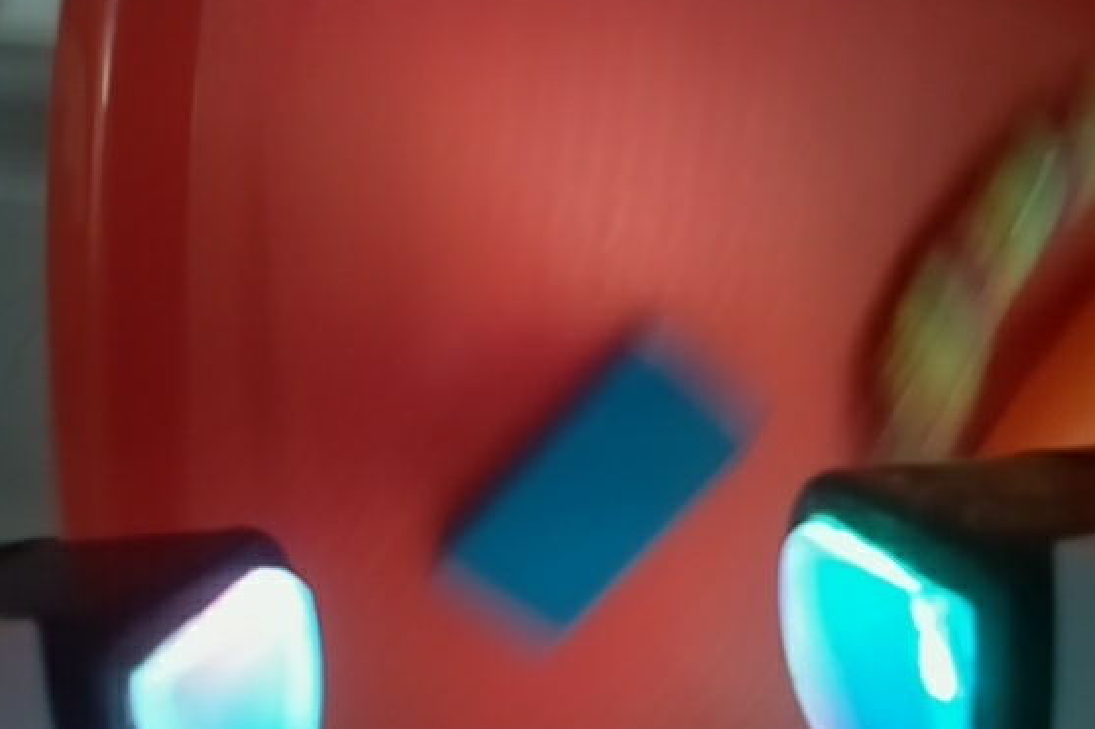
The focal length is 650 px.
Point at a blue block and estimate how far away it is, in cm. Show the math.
Location: (643, 441)
Edge pixels: (494, 596), (696, 387)
Size in pixels = sqrt((696 - 494)^2 + (596 - 387)^2) = 291 px
Real size: about 5.7 cm
Distance from the camera = focal length * real size / size in pixels = 650 * 5.7 / 291 = 12.7 cm
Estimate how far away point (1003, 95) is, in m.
0.127
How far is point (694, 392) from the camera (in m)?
0.126
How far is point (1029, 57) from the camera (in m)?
0.126
